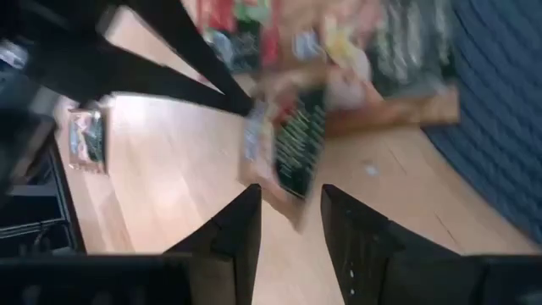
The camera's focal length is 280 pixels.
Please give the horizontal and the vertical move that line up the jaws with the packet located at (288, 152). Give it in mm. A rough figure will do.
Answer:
Slide 3 millimeters left and 13 millimeters up.
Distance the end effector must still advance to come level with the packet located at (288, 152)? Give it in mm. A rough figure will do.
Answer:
That'd be 17 millimeters.
